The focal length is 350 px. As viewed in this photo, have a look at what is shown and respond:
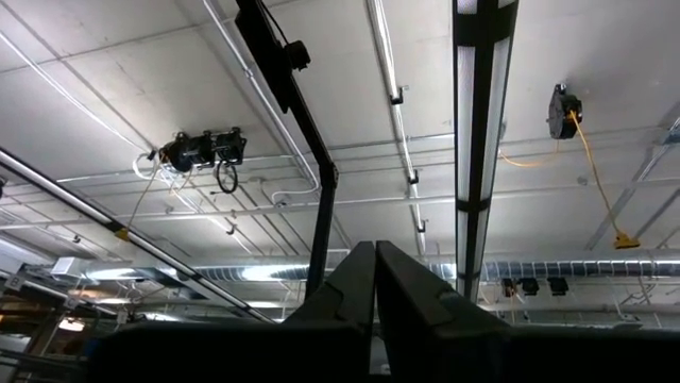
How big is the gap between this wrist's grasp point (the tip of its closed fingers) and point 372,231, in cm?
381.9

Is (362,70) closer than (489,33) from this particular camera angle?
No

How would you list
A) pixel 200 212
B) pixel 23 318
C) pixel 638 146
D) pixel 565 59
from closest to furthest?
pixel 565 59 < pixel 638 146 < pixel 200 212 < pixel 23 318

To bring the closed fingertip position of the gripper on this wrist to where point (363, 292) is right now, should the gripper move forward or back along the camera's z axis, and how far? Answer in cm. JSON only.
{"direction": "back", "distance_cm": 3.9}

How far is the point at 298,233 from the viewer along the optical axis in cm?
403.2

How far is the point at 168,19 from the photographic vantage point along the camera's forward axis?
2115 millimetres

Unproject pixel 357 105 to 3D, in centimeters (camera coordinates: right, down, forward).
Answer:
(11.3, -63.3, 248.7)

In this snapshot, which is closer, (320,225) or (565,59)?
(320,225)

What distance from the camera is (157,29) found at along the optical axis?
7.136 ft

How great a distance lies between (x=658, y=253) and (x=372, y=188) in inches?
120.14

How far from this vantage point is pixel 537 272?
12.820ft

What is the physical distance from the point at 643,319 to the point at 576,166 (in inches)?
108.05

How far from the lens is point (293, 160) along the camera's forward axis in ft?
10.137

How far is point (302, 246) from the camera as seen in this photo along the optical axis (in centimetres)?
427.8

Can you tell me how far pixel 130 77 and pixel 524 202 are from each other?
344.8 cm

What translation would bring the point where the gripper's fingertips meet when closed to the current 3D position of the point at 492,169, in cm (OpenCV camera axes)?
(78.7, -14.3, 170.2)

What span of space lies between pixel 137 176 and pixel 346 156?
7.051 feet

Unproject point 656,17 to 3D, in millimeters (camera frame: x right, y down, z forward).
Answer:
(1642, -917, 1780)

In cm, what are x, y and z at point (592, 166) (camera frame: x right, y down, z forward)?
(195.3, -20.9, 264.8)

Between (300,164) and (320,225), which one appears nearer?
(320,225)

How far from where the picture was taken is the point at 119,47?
2312 millimetres

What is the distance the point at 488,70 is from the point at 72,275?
5.949 metres

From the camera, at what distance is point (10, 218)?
4.155 m

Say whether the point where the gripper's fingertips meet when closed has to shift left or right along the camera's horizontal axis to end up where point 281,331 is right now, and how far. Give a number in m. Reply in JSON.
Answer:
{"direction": "left", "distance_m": 0.016}

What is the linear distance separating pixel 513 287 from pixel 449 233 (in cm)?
134.2

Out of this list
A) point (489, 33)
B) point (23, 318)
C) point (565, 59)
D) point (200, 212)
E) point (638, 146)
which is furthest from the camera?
point (23, 318)

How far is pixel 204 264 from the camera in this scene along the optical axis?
4.732 meters
